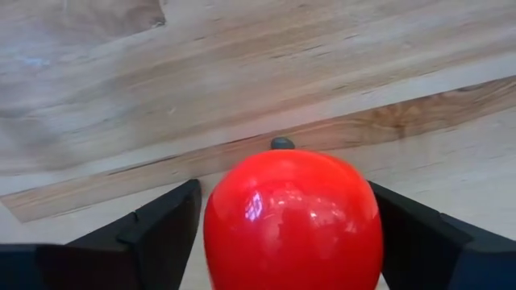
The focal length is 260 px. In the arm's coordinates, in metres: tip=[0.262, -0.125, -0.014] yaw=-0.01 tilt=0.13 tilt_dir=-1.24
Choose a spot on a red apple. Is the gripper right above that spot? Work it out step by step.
Red apple: pixel (292, 219)
Spot straight below the gripper: (284, 192)
Gap right in the picture: about -0.002 m
Gap up in the picture: about 0.018 m (measured in the arm's xy plane; from this camera angle, the point appears below the landing spot)
Picture right, in the arm's axes = (cos(yaw), sin(yaw)) = (cos(-0.01), sin(-0.01)) = (1.000, -0.010)
Picture up, in the arm's axes = (-sin(yaw), cos(yaw)) = (0.010, 1.000)
Move = gap right * picture right + gap up * picture up = -0.002 * (1.000, -0.010) + 0.018 * (0.010, 1.000) = (-0.002, 0.018) m
Goal = tip + move = (0.262, -0.125) + (-0.002, 0.018) = (0.260, -0.107) m
Distance to move = sqrt((-0.002)^2 + 0.018^2) = 0.018 m
Lined up (within 0.02 m)? 0.018 < 0.02, so yes
